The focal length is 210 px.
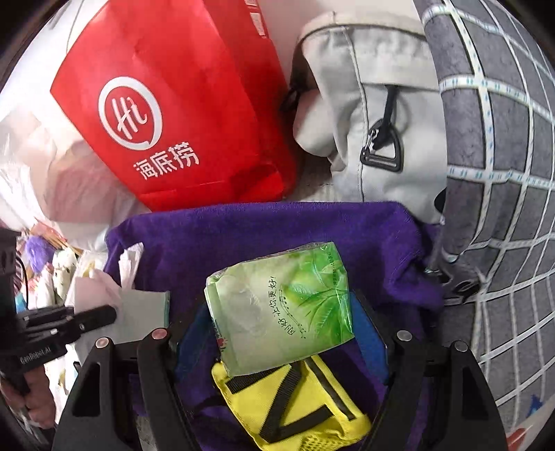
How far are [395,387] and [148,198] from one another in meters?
0.32

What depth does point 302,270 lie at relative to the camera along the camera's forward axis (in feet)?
0.36

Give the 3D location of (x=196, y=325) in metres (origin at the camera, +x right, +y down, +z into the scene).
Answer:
(-0.037, 0.039, 0.082)

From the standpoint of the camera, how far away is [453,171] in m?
0.07

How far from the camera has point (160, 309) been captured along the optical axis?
174mm

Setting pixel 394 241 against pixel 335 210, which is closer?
pixel 394 241

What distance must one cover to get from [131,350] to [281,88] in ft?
0.77

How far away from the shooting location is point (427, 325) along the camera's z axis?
0.10 meters

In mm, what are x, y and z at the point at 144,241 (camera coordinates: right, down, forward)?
(-182, 7, 242)

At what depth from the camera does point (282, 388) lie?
114 mm

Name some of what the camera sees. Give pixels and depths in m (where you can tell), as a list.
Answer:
- grey bag [375,114]: 0.125 m
- yellow pouch [295,406]: 0.106 m
- grey checked pillow [502,173]
- green tissue pack [281,305]: 0.100 m
- purple towel [278,225]: 0.186 m

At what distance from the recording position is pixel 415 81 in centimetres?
8.7

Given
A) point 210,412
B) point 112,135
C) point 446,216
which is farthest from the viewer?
point 112,135

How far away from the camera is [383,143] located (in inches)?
5.22

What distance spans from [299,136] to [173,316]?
0.21 m

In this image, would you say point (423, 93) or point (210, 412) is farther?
point (210, 412)

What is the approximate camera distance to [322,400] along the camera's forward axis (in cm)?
10.3

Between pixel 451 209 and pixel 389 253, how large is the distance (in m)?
0.06
